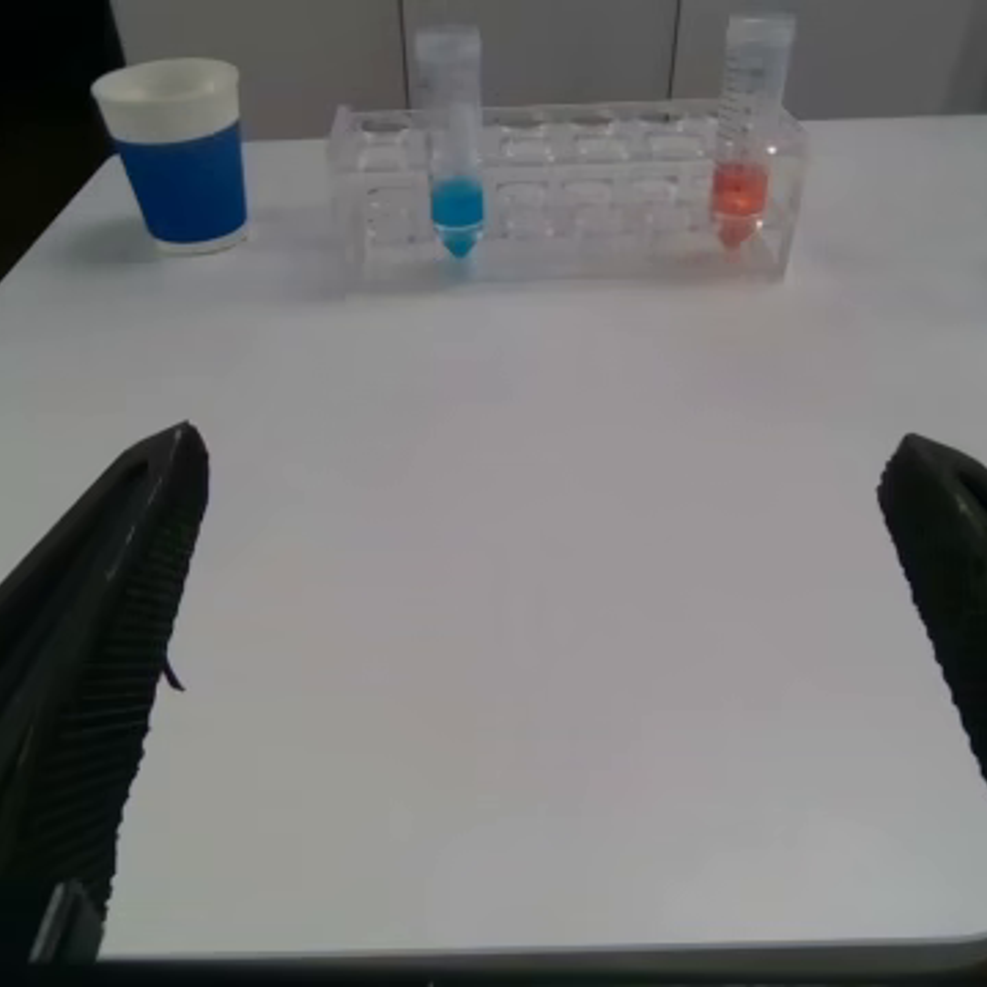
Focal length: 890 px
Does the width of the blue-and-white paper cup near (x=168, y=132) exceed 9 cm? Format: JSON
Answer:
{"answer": false}
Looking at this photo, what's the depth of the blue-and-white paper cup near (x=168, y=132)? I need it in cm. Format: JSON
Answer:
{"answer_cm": 47}
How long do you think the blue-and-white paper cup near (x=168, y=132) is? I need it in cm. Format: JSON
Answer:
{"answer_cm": 11}
